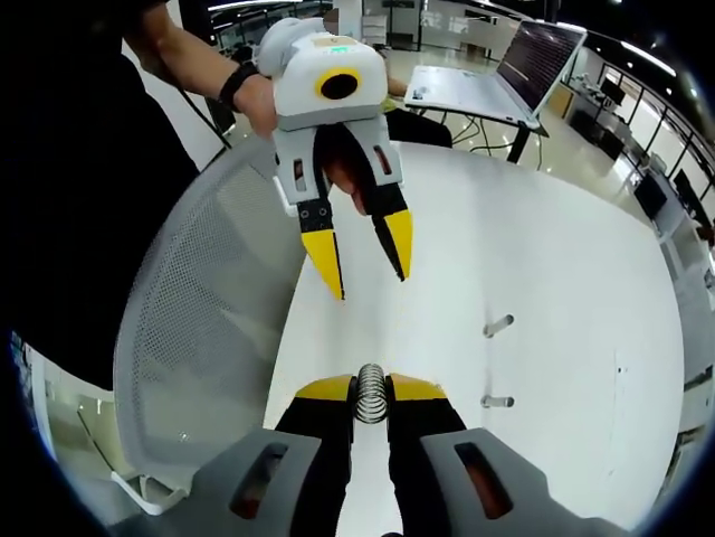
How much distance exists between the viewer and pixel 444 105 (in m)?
0.34

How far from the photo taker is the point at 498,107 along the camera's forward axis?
0.32 metres

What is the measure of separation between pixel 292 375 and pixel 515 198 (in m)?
0.50

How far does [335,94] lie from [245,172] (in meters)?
0.21

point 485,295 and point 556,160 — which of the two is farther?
point 556,160

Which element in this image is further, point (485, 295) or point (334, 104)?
point (485, 295)

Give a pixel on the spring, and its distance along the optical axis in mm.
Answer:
(371, 395), 107 mm

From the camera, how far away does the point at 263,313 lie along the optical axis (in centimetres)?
33.9

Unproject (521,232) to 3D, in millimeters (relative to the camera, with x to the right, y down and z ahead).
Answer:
(274, -73, 356)

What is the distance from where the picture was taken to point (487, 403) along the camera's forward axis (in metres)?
0.22

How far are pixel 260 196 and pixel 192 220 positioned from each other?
114 mm

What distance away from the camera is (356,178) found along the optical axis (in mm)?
180

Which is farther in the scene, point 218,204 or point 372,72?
point 218,204

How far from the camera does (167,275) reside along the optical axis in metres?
0.20

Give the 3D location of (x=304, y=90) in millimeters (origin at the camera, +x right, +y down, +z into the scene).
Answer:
(-37, -108, 106)

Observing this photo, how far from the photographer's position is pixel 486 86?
378 mm

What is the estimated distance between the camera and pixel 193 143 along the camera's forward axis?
4.934 feet

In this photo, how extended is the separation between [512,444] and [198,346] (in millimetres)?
426
